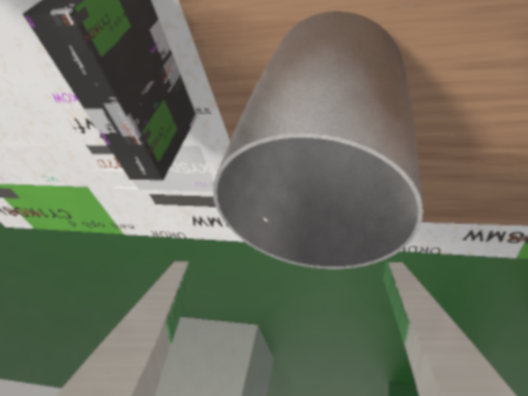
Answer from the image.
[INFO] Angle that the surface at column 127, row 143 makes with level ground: 0°
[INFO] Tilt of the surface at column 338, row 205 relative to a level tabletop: 88°
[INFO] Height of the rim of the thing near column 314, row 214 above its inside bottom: 10.6 centimeters
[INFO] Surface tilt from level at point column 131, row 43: 90°
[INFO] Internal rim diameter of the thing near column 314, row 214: 9.1 centimeters
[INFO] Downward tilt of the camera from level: 38°
